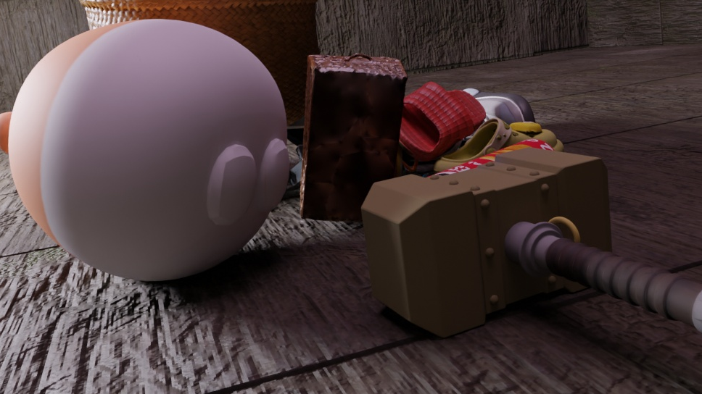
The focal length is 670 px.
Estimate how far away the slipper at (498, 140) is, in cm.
94.1
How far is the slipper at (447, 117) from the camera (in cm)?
98.8
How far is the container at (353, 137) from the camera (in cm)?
79.0
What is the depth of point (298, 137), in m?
1.000
